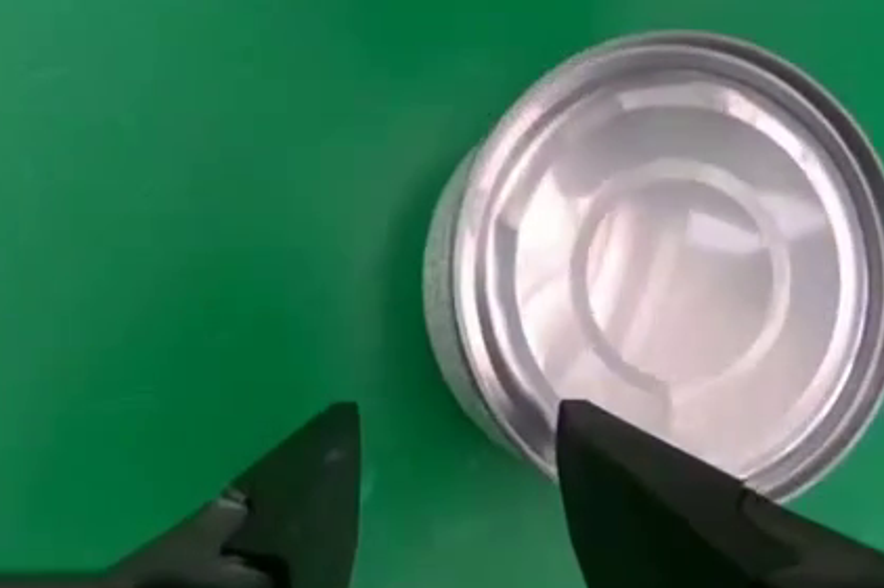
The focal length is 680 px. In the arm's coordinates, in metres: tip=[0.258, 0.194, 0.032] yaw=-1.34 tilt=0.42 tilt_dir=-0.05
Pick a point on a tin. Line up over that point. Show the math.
Tin: pixel (679, 260)
Spot straight below the gripper: (420, 418)
Error right in the picture ≈ 0.045 m
Error up in the picture ≈ 0.030 m
Picture right, in the arm's axes = (cos(yaw), sin(yaw)) = (cos(-1.34), sin(-1.34)) = (0.229, -0.973)
Picture up, in the arm's axes = (-sin(yaw), cos(yaw)) = (0.973, 0.229)
Move = error right · picture right + error up · picture up = 0.045 · (0.229, -0.973) + 0.030 · (0.973, 0.229) = (0.039, -0.037) m
Goal = tip + move = (0.258, 0.194) + (0.039, -0.037) = (0.297, 0.157) m
Length of the move = √(0.039² + (-0.037)²) = 0.054 m
Lined up to begin with (within 0.02 m)? 0.054 ≥ 0.02, so no
